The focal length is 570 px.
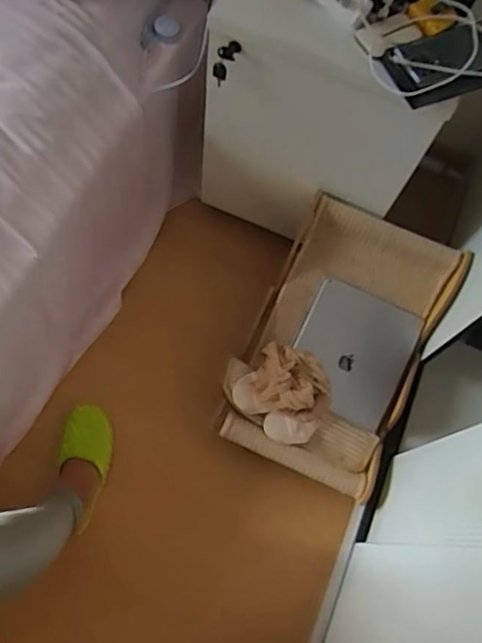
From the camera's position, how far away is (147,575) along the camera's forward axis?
3.897ft

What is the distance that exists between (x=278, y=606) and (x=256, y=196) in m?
0.812

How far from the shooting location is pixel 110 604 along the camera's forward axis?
3.805ft

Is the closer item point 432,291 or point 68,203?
point 68,203

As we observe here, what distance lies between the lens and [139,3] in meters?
1.037

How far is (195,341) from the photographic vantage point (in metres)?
1.233

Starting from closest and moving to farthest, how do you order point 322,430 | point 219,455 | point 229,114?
point 229,114 → point 322,430 → point 219,455

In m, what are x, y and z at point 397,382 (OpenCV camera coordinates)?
(0.316, 0.122, 1.167)

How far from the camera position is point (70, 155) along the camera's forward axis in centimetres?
96.8

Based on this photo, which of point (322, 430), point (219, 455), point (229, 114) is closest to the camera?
point (229, 114)

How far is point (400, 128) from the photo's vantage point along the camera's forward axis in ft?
3.106

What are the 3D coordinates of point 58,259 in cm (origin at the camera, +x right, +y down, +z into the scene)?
(-34.0, -11.5, 105.0)

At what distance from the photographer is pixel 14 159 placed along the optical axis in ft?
3.065

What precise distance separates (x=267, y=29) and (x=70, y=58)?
14.87 inches

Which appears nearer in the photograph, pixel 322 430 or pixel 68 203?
pixel 68 203

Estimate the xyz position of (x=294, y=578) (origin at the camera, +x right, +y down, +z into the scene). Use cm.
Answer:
(10.7, 51.0, 116.4)

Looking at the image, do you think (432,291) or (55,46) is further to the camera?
(432,291)

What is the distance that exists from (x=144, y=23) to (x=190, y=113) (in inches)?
7.19

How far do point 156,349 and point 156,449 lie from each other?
0.217m

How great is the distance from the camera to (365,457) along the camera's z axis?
1127mm

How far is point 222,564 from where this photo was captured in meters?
1.190

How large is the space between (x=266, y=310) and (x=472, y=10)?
25.32 inches

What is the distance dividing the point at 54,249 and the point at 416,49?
2.259ft
